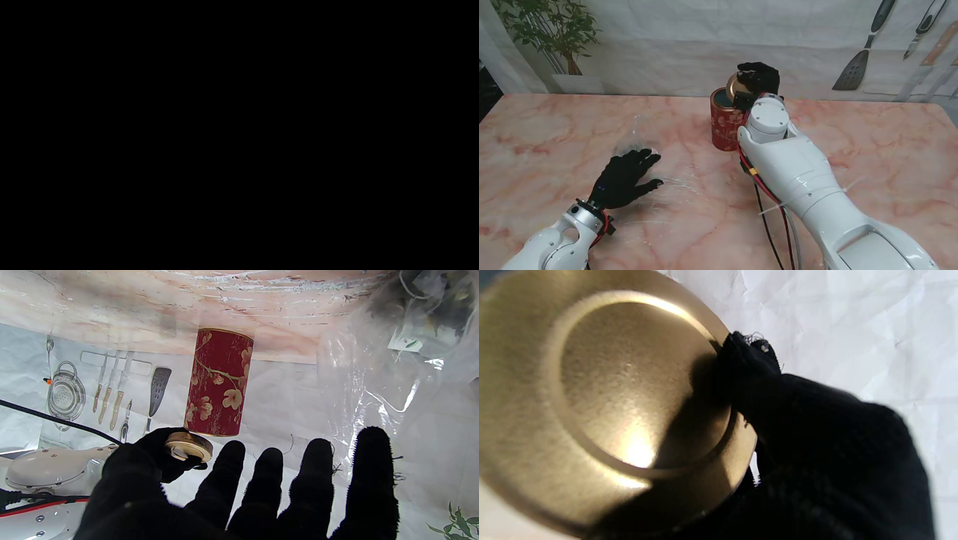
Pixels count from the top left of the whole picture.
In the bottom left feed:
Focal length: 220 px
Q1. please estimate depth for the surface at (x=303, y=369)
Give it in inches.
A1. 21 inches

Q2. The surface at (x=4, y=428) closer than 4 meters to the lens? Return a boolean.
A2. true

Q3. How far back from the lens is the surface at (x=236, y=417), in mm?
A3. 383 millimeters

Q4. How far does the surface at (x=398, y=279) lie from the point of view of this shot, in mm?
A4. 141 millimeters

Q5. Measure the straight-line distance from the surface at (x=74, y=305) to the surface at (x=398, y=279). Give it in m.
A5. 0.45 meters

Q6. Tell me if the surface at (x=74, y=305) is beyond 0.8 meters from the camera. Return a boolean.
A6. false

